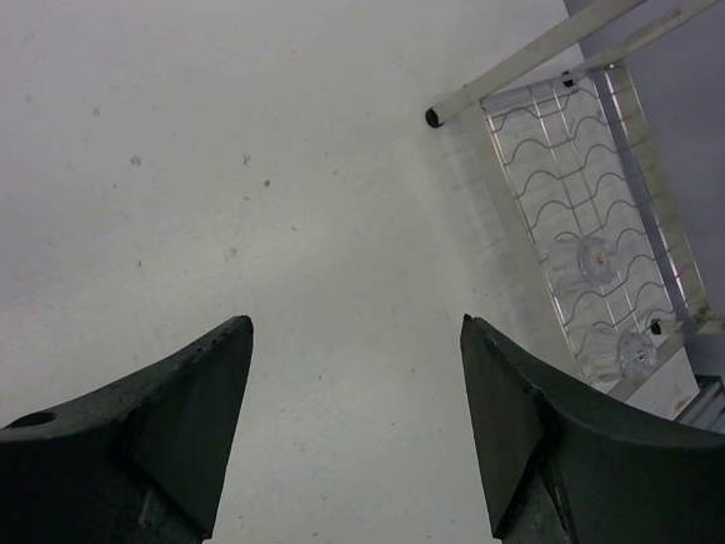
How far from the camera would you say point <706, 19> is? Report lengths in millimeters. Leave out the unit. 595
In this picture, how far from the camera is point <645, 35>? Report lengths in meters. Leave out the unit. 0.555
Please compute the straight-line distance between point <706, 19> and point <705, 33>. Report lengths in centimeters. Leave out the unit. 1.6
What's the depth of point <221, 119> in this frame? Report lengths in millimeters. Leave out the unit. 426
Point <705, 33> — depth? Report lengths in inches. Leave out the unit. 23.7
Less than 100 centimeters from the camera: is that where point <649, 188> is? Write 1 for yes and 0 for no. 1
